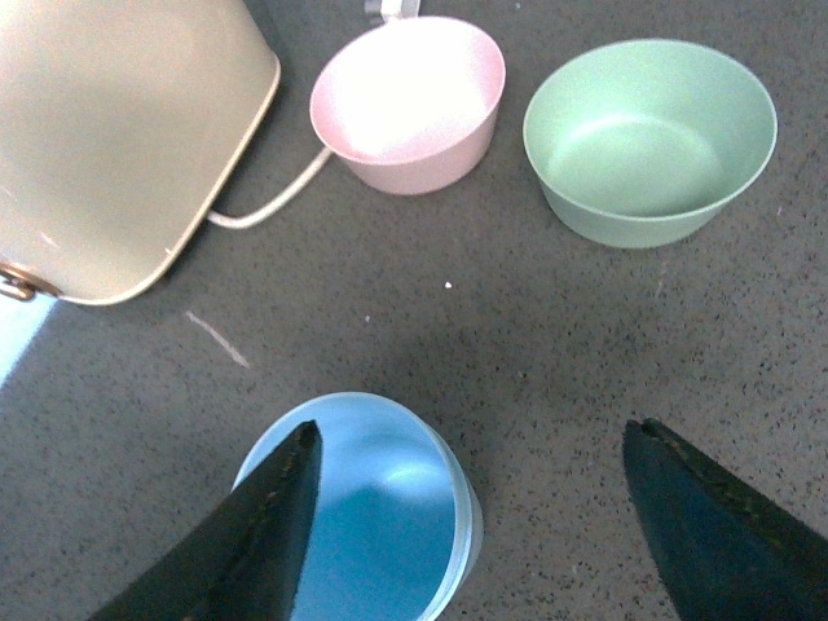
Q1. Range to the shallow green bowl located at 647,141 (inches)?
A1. Around 11.4 inches.

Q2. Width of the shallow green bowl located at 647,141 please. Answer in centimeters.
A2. I'd say 11.5 centimeters.

